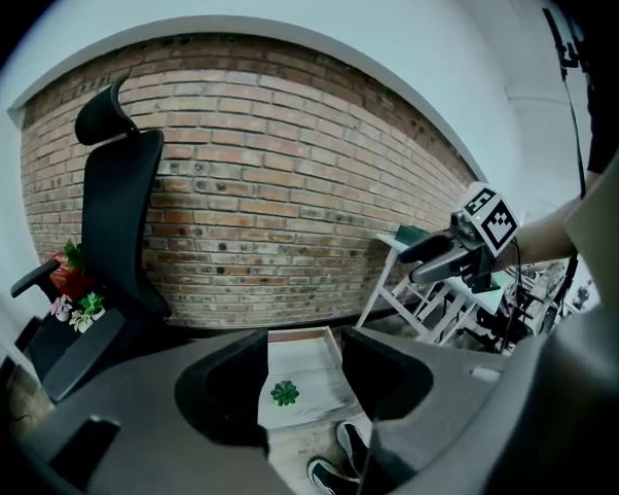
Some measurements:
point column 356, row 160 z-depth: 63 cm.
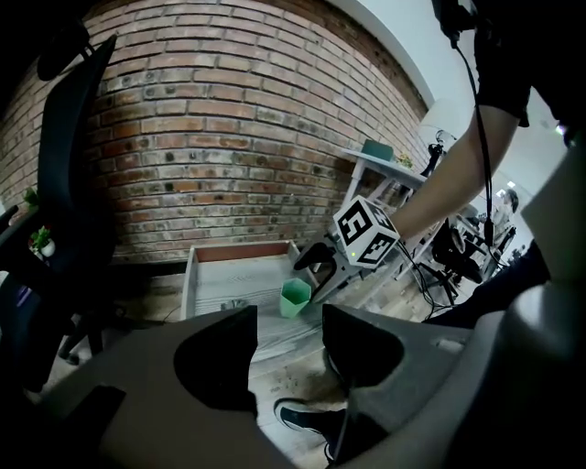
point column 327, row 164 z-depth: 67 cm.
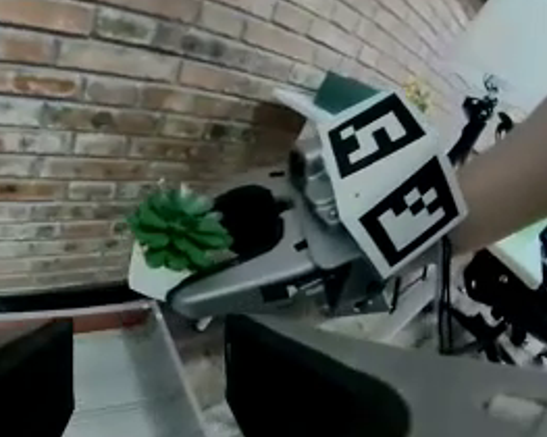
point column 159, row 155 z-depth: 66 cm.
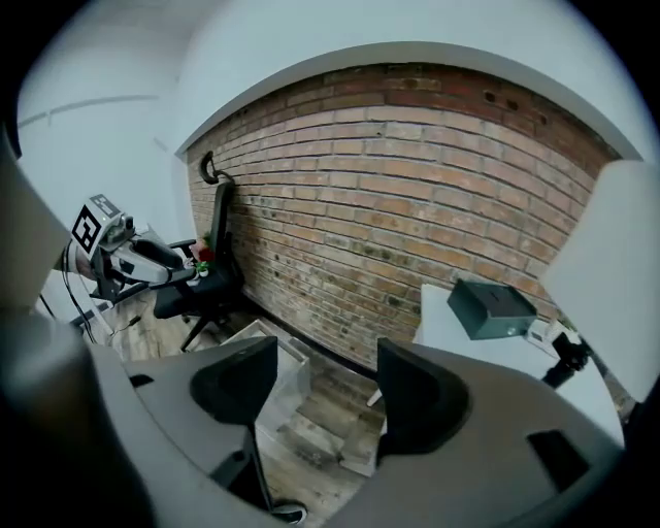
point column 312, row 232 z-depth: 68 cm.
